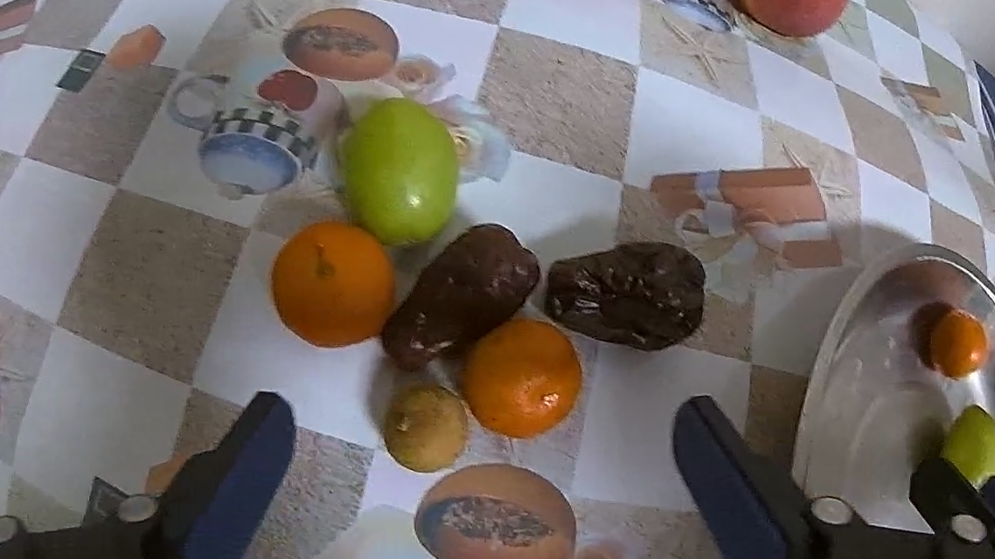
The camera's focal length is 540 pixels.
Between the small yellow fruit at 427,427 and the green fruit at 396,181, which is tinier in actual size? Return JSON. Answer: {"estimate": "small yellow fruit"}
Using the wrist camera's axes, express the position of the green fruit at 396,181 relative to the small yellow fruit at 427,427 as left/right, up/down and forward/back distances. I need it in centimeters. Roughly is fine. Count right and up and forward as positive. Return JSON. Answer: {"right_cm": -1, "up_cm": 7, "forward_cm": 2}
